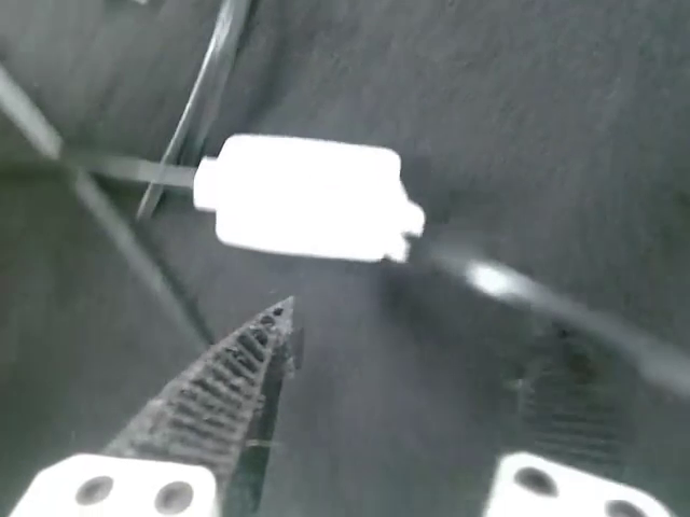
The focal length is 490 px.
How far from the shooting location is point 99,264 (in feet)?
0.525

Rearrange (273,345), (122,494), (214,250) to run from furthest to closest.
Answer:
(214,250)
(273,345)
(122,494)

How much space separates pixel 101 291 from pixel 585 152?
15.9cm

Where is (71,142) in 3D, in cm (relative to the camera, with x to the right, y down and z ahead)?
(-8.2, -3.4, 15.2)

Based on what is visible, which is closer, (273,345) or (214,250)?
(273,345)

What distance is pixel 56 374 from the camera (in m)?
0.169

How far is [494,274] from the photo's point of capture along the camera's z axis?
0.517 feet

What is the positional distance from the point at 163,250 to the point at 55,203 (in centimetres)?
3.6

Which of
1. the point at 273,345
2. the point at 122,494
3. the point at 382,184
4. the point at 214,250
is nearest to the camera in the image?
the point at 122,494

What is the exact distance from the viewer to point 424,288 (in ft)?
0.523

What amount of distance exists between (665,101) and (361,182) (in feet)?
0.308

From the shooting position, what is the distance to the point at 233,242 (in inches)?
5.83

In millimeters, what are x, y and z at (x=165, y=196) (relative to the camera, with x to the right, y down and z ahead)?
(-55, -17, 154)

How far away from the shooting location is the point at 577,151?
149 mm

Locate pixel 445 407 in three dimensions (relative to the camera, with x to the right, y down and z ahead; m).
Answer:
(0.037, 0.054, 0.169)

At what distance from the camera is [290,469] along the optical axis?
17.7 centimetres

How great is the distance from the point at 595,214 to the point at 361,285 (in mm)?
76

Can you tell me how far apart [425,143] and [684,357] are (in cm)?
11.3

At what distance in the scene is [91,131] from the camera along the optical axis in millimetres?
151

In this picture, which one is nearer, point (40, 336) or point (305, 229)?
point (305, 229)

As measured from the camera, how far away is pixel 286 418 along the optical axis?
6.78 inches

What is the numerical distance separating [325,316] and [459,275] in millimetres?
46
